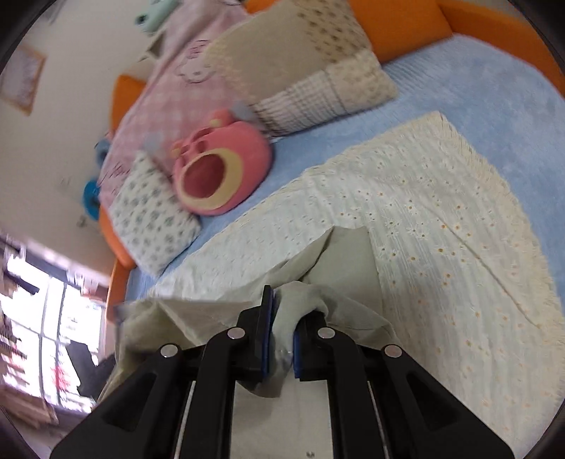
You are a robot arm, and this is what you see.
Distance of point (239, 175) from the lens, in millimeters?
553
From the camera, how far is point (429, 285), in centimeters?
22.6
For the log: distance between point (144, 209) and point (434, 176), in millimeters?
859
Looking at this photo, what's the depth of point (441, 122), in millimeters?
303
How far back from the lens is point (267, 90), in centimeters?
44.5
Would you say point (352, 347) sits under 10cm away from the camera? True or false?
true
